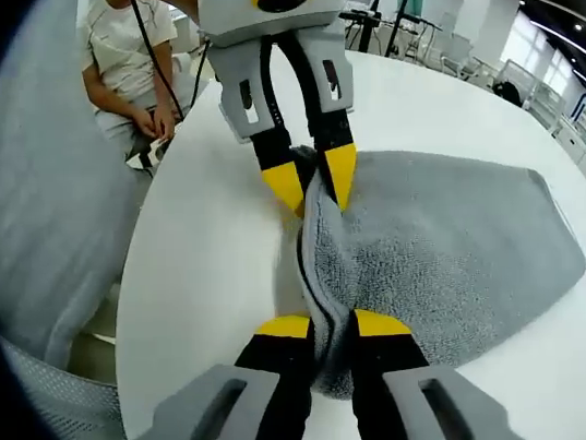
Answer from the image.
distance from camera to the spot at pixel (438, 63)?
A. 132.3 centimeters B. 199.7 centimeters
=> B. 199.7 centimeters
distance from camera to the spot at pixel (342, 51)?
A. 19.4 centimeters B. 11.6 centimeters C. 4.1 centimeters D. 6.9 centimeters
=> B. 11.6 centimeters
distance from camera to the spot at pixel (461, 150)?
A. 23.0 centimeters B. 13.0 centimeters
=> A. 23.0 centimeters
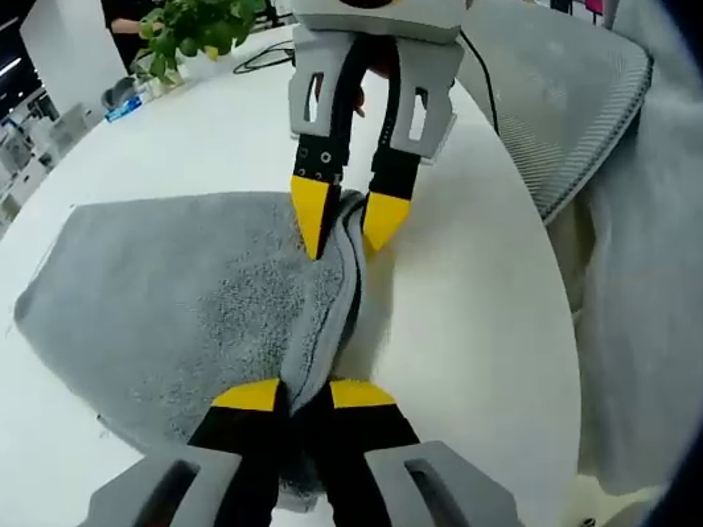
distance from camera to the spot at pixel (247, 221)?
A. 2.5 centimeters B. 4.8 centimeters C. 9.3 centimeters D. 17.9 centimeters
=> D. 17.9 centimeters
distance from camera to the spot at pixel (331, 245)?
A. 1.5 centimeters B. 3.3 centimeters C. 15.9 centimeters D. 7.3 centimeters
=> C. 15.9 centimeters
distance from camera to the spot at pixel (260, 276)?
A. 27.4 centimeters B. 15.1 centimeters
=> B. 15.1 centimeters
